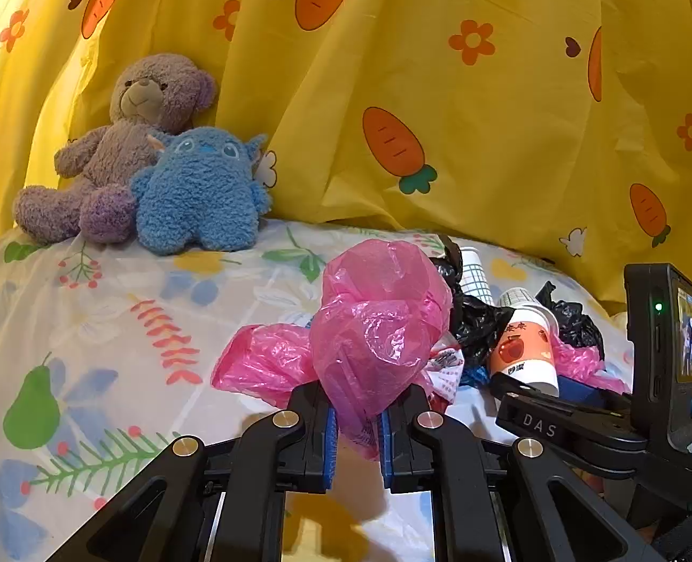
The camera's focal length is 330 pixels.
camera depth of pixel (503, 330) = 10.0 inches.
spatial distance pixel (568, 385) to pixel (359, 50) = 16.8 inches.
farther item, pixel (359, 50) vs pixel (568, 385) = Pixel (359, 50).
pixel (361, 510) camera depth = 6.0 inches.
